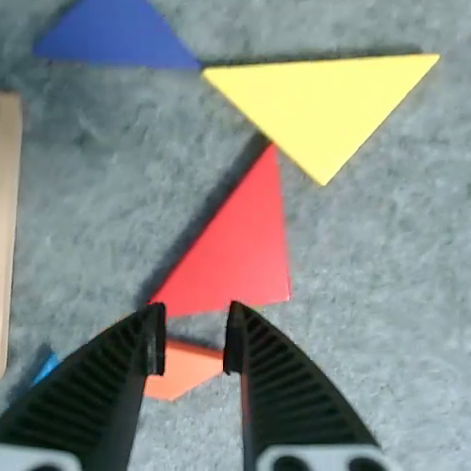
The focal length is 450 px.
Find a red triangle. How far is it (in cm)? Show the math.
Location: (237, 260)
Opposite edges: (210, 222), (289, 282)
Apparent size = √((289 - 210)² + (282 - 222)²) = 99 px
Actual size ≈ 4.3 cm
Distance = focal length · actual size / apparent size = 450 · 4.3 / 99 = 19.5 cm
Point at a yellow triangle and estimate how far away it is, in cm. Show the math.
Location: (318, 109)
Opposite edges: (320, 60), (328, 181)
Apparent size = √((328 - 320)² + (181 - 60)²) = 121 px
Actual size ≈ 4.8 cm
Distance = focal length · actual size / apparent size = 450 · 4.8 / 121 = 17.9 cm
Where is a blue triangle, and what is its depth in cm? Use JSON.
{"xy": [114, 30], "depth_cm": 17.3}
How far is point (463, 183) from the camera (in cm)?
20.0
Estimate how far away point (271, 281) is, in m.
0.193
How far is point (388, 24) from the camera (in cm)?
18.7
